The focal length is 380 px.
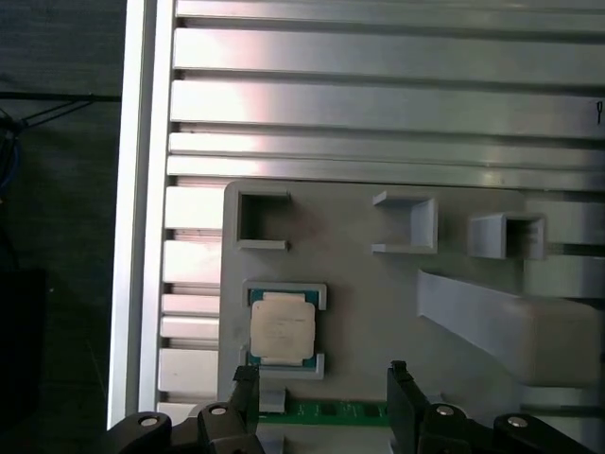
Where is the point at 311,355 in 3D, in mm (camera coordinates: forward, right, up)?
(252, 7, -84)

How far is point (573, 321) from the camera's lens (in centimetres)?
12.9

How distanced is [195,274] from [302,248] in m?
0.081

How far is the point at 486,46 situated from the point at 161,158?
0.257 meters

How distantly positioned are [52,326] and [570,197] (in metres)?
1.322

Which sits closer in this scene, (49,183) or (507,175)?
(507,175)

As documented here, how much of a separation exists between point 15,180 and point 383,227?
4.266ft

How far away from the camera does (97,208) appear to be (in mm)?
1147

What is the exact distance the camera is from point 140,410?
0.899ft

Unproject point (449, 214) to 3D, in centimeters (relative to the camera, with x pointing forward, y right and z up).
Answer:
(27.0, 10.7, 1.2)

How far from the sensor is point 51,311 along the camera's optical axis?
1133mm

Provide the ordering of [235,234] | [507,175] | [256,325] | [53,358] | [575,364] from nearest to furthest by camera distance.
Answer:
[575,364] → [235,234] → [256,325] → [507,175] → [53,358]

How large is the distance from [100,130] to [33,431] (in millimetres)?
936

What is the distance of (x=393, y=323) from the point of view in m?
0.268

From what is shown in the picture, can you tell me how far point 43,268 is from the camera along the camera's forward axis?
113.9 centimetres

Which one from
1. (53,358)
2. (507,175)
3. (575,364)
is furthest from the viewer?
(53,358)

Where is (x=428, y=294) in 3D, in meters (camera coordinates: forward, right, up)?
(0.253, 0.087, -0.043)

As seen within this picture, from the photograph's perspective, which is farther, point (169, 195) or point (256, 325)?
point (169, 195)

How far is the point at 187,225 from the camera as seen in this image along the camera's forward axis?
0.278 meters

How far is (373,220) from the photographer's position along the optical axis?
0.887ft

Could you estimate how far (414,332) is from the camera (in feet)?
0.879

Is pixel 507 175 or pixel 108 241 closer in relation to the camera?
pixel 507 175

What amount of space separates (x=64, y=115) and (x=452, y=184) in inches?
49.75
